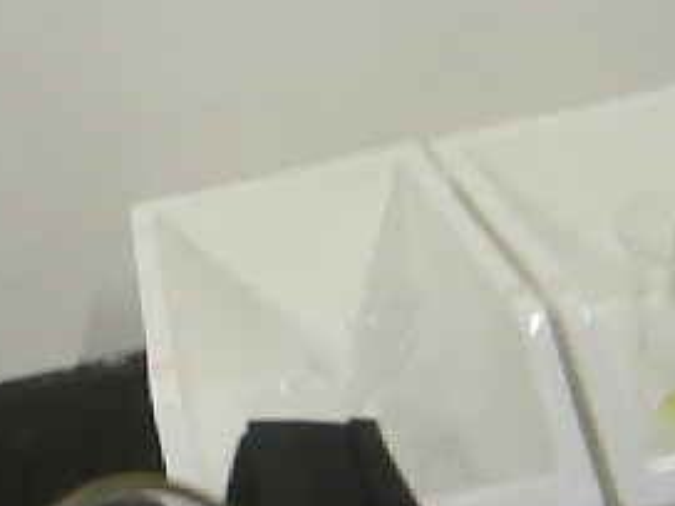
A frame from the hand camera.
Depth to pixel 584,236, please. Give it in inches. Close to 25.9 inches.
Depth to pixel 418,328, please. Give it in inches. Close to 23.4 inches.
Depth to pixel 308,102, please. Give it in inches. Close to 26.6 inches.
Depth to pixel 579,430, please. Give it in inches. Close to 18.3 inches.
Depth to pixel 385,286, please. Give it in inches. Close to 25.0 inches.
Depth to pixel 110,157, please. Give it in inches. Close to 26.3 inches.
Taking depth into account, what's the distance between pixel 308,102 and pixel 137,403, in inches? Best guess: 7.5 inches.
